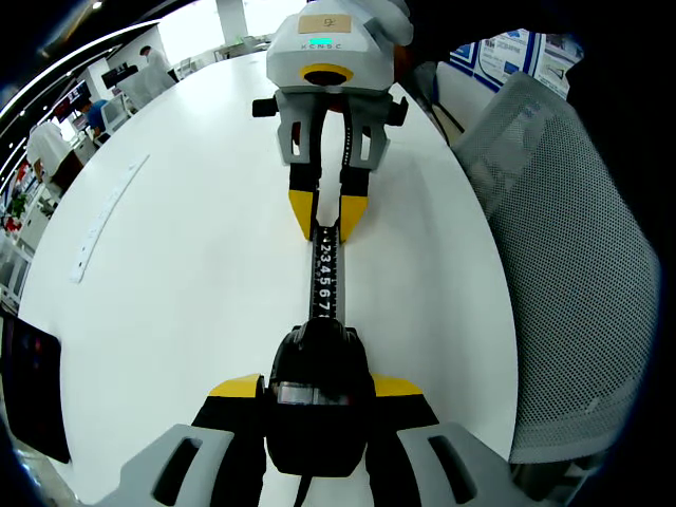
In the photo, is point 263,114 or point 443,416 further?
point 263,114

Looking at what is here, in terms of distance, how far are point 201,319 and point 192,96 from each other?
0.808 meters

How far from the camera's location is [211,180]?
0.848 ft

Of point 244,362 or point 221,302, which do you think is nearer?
point 244,362

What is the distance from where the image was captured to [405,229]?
212mm

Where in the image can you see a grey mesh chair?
(570, 265)

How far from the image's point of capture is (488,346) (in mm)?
156

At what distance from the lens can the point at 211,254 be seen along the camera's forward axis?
0.205 meters

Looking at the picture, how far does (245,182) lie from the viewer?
0.250 meters

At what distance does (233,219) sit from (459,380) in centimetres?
26.8

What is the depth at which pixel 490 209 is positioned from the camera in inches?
9.78

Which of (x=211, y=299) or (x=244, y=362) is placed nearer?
(x=244, y=362)

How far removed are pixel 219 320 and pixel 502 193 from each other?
371mm

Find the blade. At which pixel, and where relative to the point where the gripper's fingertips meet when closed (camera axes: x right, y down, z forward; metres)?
(324, 281), offset (-0.004, -0.048, 0.067)

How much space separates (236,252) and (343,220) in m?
0.106

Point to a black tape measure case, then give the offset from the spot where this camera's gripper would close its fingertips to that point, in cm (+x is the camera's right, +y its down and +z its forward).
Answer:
[318, 394], offset (-0.6, -1.2, -4.1)

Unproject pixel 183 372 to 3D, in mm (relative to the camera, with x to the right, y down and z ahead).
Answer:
(-124, 91, 153)

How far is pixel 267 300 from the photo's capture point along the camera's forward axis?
0.183 meters

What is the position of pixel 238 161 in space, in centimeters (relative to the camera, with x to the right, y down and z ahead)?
(-12.1, -15.0, 27.3)

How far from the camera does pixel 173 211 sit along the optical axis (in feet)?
0.778
